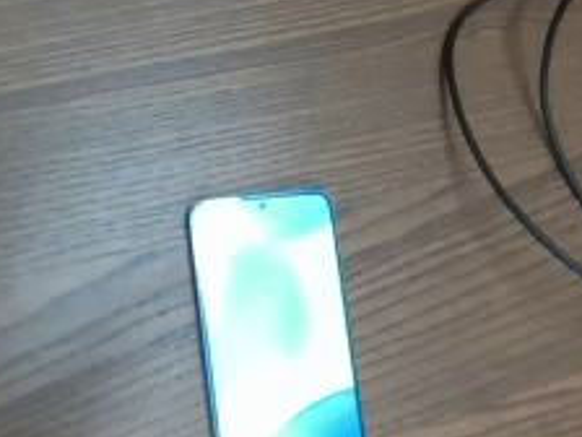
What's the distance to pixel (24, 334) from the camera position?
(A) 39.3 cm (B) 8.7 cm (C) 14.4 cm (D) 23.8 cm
A
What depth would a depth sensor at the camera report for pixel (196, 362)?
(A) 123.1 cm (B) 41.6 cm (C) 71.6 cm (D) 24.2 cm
B
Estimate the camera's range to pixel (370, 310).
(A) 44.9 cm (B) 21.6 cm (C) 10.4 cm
A
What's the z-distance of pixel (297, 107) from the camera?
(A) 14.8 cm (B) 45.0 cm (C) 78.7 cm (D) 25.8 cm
B
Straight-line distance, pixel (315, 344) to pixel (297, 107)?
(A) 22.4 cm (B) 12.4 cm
B
